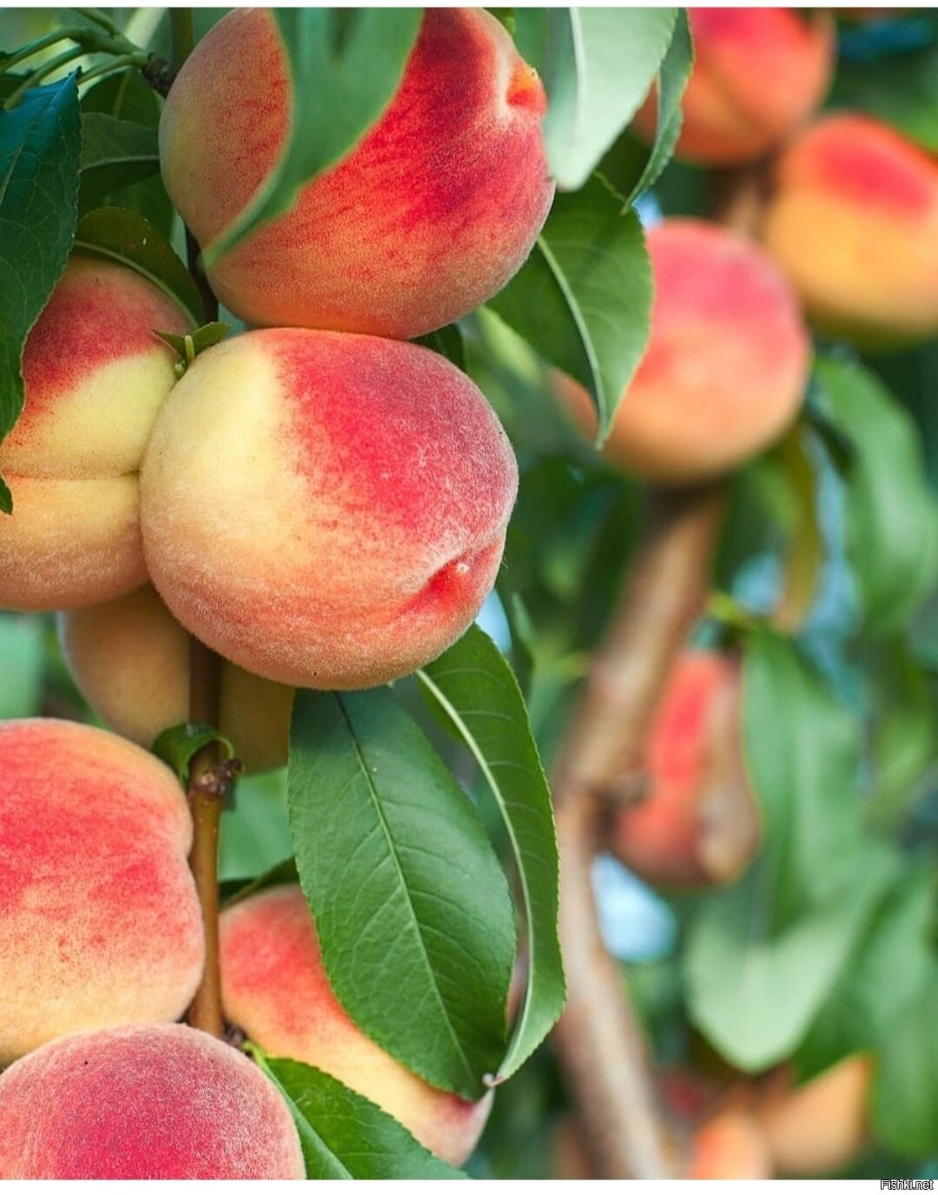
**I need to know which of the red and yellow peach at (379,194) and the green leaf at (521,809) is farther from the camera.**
The green leaf

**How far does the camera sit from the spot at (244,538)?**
43.2cm

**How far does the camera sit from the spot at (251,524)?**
43.2cm

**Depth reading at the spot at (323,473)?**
43.3cm

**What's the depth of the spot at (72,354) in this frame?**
45.3cm

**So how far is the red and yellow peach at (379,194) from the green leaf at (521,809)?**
13.7cm

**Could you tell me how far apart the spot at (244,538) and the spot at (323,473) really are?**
1.8cm

